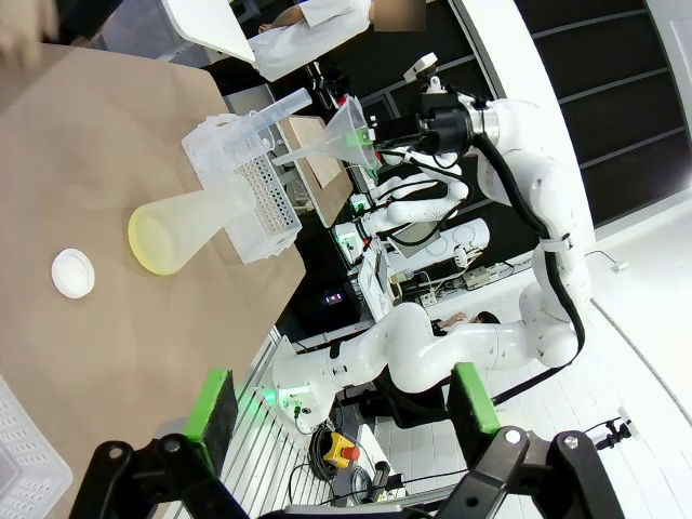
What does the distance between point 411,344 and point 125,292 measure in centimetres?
56.6

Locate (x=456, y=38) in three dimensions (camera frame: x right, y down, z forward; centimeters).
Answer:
(145.0, -293.0, 428.5)

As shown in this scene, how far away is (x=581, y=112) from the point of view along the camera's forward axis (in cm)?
415.4

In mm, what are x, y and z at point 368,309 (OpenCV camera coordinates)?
(138, 246, 2212)

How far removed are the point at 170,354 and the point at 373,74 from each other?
493.3 cm

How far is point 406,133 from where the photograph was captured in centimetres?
52.5

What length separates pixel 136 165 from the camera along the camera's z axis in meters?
0.518

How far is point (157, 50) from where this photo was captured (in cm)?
245.3

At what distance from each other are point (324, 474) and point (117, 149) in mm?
895

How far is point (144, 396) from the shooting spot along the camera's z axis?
0.391 meters

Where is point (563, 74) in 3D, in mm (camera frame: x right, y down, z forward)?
(2814, -2462, 4015)

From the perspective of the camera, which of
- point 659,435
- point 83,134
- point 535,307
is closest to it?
point 83,134

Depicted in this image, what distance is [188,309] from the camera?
53.3 centimetres

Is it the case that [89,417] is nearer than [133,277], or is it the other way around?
[89,417]

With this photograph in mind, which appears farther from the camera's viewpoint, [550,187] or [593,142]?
[593,142]

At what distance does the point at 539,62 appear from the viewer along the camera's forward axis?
12.877 feet

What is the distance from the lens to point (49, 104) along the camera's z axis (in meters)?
0.366

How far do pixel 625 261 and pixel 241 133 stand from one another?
4.737 metres

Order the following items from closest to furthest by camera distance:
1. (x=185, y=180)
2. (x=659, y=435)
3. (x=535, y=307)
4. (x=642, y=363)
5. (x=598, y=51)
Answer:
(x=185, y=180) → (x=535, y=307) → (x=659, y=435) → (x=642, y=363) → (x=598, y=51)

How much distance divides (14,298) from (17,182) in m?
0.130

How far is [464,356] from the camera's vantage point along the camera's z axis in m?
0.795

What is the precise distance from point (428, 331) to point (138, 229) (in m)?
0.619

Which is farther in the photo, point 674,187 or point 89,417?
point 674,187
